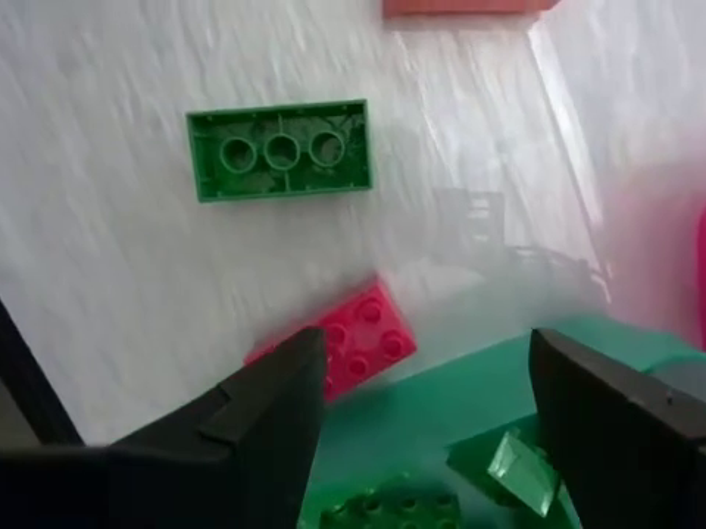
**Pixel (547, 159) — depth? A rough figure will do.**
~0.19 m

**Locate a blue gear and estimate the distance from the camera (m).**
The camera can't see the blue gear from here.

**Determine whether pixel (662, 96) is located at a distance greater than 0.085 m from the camera.**
yes

**Locate a teal tray and estimate the distance from the camera (m).**
(427, 426), 0.16 m

